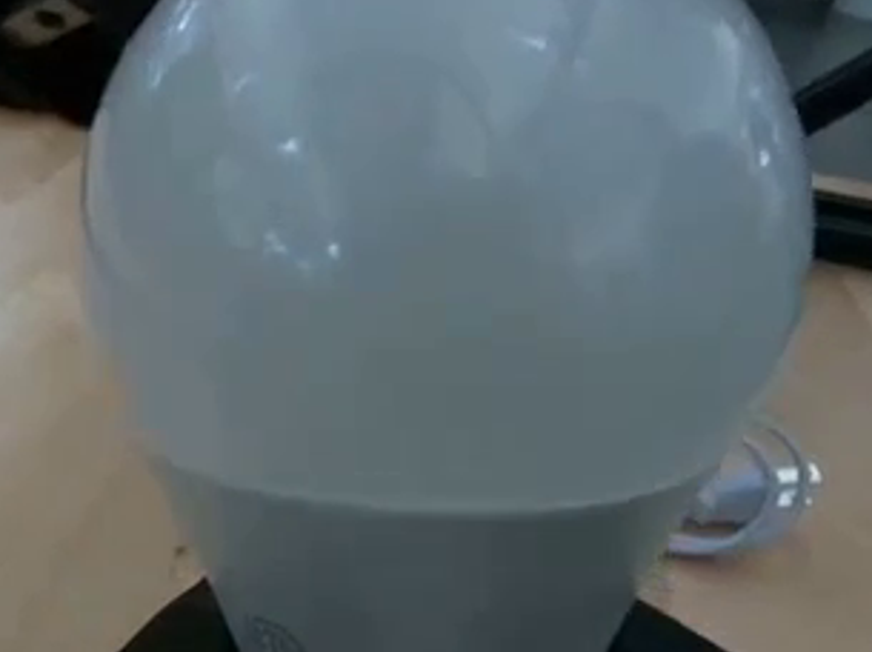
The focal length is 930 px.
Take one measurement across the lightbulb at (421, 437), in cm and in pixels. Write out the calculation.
Physical size ≈ 4.0 cm
Edge pixels: (144, 437), (736, 437)
Size in the image = 736 - 144 = 592 px
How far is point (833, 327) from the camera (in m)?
0.457
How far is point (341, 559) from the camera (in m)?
0.062
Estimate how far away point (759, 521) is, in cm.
31.0
